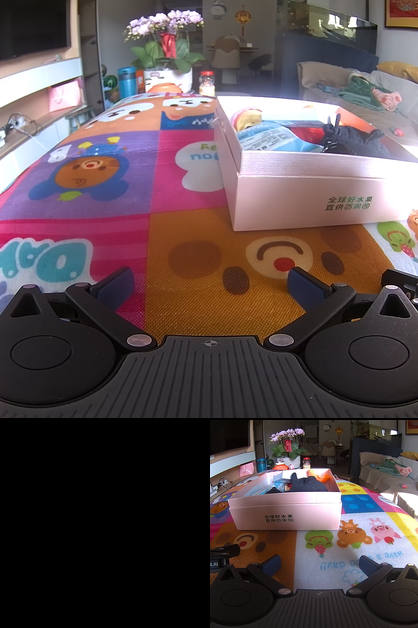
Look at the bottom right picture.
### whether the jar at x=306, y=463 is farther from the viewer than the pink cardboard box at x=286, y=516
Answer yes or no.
Yes

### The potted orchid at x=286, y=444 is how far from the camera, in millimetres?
1016 millimetres or so.

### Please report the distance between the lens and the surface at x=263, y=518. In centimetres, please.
Estimated at 18.8 centimetres.

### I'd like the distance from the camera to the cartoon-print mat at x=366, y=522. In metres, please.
About 0.205 metres.

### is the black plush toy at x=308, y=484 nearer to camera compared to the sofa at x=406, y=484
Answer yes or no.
Yes

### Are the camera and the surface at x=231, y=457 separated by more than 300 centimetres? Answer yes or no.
No

